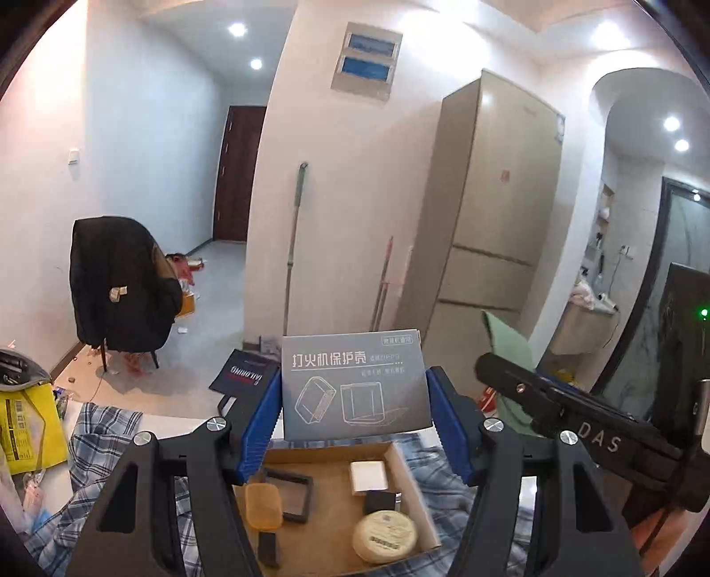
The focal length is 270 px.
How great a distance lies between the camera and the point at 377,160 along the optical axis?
133.6 centimetres

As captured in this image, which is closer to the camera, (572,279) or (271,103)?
(271,103)

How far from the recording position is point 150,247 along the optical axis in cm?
99.9

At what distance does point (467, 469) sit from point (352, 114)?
5.096 feet

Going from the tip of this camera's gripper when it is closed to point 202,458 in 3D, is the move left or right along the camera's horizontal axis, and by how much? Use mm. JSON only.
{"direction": "left", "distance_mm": 42}

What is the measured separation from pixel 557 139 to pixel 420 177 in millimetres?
807

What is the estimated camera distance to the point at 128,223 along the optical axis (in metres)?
0.89

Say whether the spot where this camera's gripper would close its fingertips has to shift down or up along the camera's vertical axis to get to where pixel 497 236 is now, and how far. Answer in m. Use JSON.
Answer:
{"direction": "up", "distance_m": 0.312}

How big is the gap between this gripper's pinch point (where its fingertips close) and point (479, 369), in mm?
76

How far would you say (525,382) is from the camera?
0.374ft

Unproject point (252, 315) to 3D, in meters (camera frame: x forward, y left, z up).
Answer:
(1.609, 0.636, -0.099)

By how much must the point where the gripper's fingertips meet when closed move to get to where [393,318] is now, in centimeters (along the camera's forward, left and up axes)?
(159.6, -24.5, -8.1)

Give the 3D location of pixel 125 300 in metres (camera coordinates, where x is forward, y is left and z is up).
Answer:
(0.926, 1.057, -0.002)

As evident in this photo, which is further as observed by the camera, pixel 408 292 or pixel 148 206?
pixel 148 206

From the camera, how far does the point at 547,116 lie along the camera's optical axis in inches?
32.17

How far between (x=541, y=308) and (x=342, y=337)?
166.8 cm

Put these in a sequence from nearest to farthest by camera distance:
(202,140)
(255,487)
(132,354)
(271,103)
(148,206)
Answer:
1. (255,487)
2. (271,103)
3. (132,354)
4. (148,206)
5. (202,140)

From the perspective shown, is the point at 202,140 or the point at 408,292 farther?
the point at 202,140

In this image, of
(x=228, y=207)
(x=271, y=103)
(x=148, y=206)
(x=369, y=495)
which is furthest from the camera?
(x=228, y=207)

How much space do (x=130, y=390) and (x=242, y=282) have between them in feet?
5.76

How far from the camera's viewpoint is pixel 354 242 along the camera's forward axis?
1504mm

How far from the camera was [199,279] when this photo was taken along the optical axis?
254.8 cm

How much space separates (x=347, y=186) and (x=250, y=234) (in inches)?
23.37

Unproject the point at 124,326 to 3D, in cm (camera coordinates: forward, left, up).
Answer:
(95.2, 109.6, -12.9)

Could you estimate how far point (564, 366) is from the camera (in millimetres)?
2025

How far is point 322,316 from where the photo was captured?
5.416 ft

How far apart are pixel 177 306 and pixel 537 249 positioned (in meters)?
1.79
